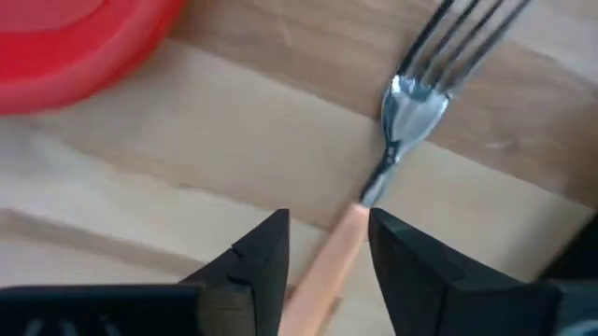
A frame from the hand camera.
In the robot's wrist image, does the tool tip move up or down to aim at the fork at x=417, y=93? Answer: up
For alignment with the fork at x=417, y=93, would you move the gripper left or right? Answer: right
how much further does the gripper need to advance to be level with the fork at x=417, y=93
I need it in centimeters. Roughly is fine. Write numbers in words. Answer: two centimetres
